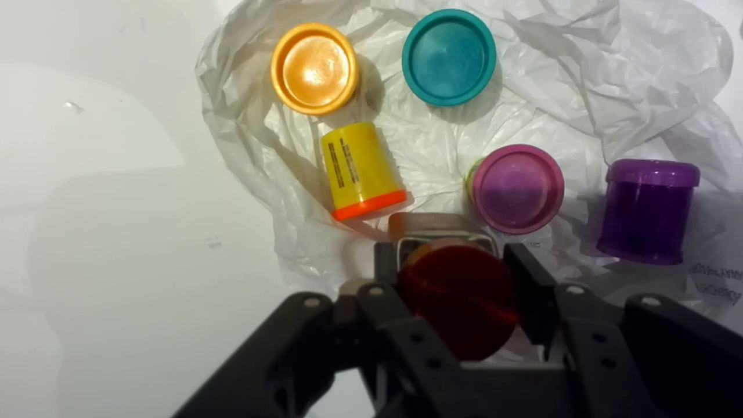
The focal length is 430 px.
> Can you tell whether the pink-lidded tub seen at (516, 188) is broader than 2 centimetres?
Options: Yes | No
Yes
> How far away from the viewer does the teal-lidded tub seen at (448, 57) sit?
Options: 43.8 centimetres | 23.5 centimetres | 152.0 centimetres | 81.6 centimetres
23.5 centimetres
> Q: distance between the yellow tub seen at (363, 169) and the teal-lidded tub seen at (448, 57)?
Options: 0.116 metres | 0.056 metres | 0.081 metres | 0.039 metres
0.081 metres
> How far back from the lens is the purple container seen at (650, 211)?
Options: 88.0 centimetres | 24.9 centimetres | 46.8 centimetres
24.9 centimetres
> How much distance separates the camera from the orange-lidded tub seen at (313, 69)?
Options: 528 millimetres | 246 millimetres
246 millimetres
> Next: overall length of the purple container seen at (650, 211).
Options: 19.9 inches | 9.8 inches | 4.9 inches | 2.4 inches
2.4 inches
